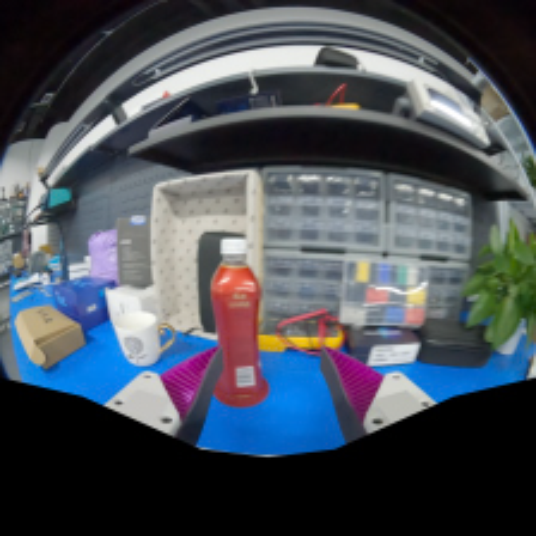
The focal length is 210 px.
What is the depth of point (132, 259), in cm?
48.9
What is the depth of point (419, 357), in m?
0.299
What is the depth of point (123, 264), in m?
0.483
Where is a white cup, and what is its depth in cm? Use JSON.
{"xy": [137, 331], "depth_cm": 27.8}
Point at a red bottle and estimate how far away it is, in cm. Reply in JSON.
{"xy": [235, 290], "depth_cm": 22.6}
